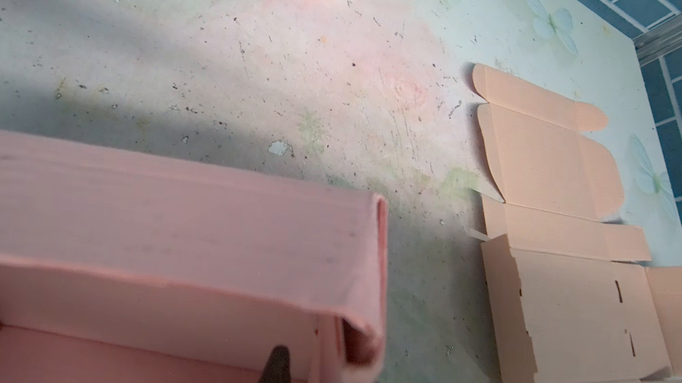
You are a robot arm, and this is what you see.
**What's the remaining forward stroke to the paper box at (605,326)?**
15.1 cm

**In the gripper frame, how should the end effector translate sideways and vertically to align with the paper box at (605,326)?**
28.2 cm to the right and 17.1 cm down

